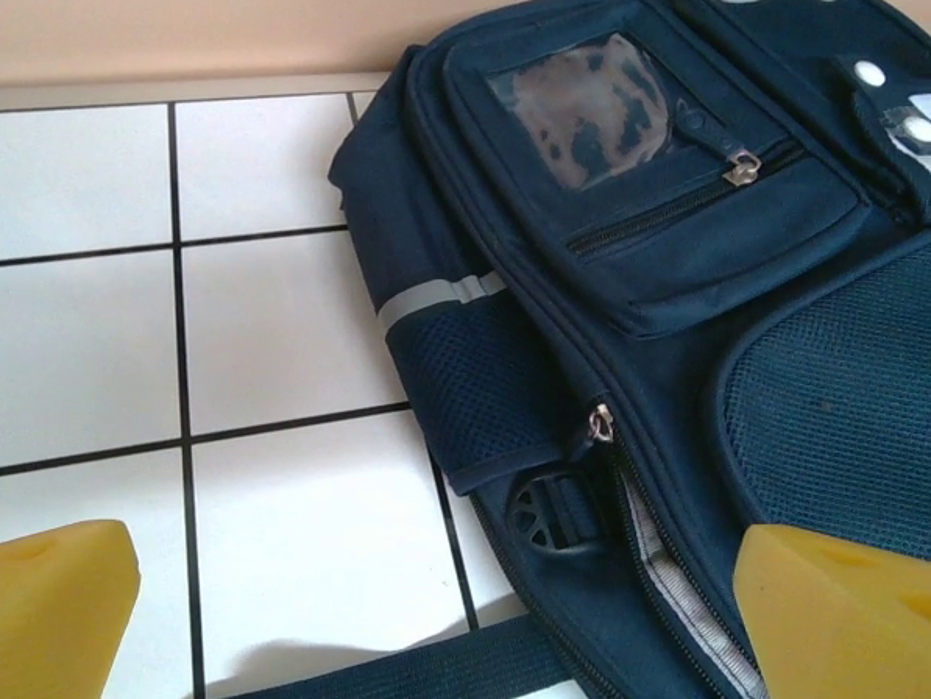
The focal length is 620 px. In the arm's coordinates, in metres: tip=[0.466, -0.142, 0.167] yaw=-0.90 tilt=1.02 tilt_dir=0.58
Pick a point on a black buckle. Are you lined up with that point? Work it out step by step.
Black buckle: pixel (551, 515)
Going straight down, the gripper lands at: (374, 640)
Gap right in the picture ≈ 0.058 m
Gap up in the picture ≈ 0.038 m
Picture right, in the arm's axes = (cos(yaw), sin(yaw)) = (cos(-0.90), sin(-0.90)) = (0.622, -0.783)
Picture up, in the arm's axes = (-sin(yaw), cos(yaw)) = (0.783, 0.622)
Move = gap right × picture right + gap up × picture up = 0.058 × (0.622, -0.783) + 0.038 × (0.783, 0.622) = (0.066, -0.022) m
New position = tip + move = (0.466, -0.142) + (0.066, -0.022) = (0.532, -0.164) m
Distance to move = √(0.066² + (-0.022)²) = 0.070 m
Lined up (within 0.02 m)? 0.070 ≥ 0.02, so no
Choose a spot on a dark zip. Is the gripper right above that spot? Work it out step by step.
Dark zip: pixel (786, 152)
Going straight down, the gripper lands at: (374, 640)
Gap right in the picture ≈ 0.159 m
Gap up in the picture ≈ 0.179 m
Picture right, in the arm's axes = (cos(yaw), sin(yaw)) = (cos(-0.90), sin(-0.90)) = (0.622, -0.783)
Picture up, in the arm's axes = (-sin(yaw), cos(yaw)) = (0.783, 0.622)
Move = gap right × picture right + gap up × picture up = 0.159 × (0.622, -0.783) + 0.179 × (0.783, 0.622) = (0.239, -0.013) m
New position = tip + move = (0.466, -0.142) + (0.239, -0.013) = (0.705, -0.155) m
Distance to move = √(0.239² + (-0.013)²) = 0.239 m
Lined up (within 0.02 m)? 0.239 ≥ 0.02, so no
